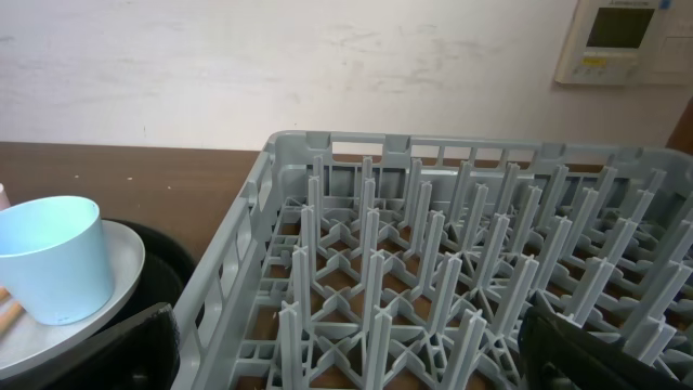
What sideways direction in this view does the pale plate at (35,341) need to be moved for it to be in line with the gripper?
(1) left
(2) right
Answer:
(2)
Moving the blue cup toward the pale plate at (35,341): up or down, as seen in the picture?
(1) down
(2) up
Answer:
(1)
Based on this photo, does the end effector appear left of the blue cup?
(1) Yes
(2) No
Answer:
(2)
